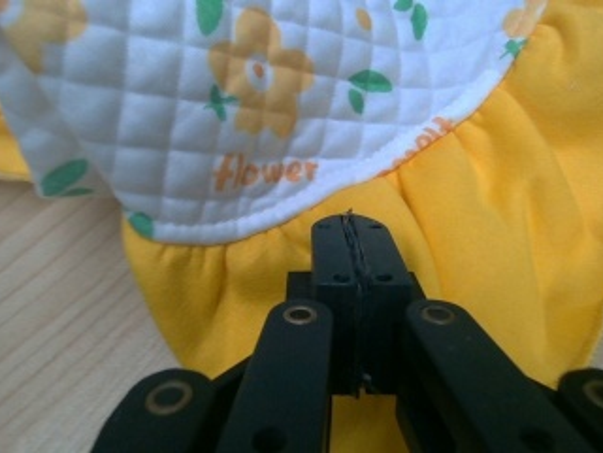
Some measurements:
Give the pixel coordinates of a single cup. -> I don't see the single cup anywhere in the frame.
What's the z-distance of the yellow skirt near (505, 189) from the camera? A rough figure will do. -> Close to 10 cm.
Give me the range from the camera to the point at (409, 59). A rough figure will do. -> I'd say 12 cm.
